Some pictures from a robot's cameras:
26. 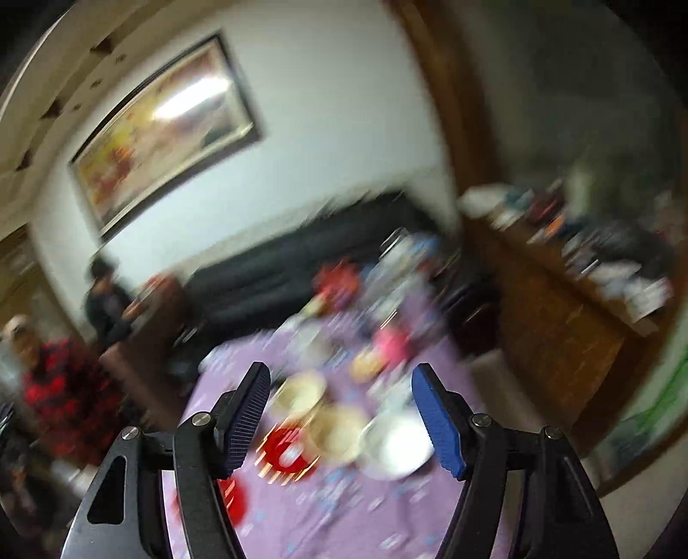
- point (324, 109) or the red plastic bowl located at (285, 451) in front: The red plastic bowl located at (285, 451).
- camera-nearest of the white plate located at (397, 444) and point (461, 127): The white plate located at (397, 444).
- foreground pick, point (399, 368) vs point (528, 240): Point (399, 368).
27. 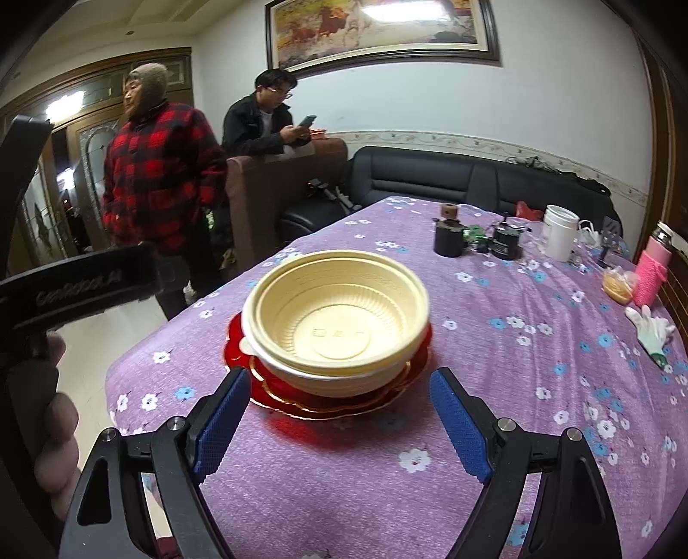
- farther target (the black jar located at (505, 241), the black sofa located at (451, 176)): The black sofa.
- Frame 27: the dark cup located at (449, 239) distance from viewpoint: 17.3 inches.
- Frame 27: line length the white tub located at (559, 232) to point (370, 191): 52.7 inches.
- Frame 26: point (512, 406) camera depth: 40.0 inches.
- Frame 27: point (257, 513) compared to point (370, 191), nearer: Point (257, 513).
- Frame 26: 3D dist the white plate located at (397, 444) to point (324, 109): 71.8 inches.
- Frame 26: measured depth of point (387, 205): 63.1 inches.
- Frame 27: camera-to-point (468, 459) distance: 2.7 inches.
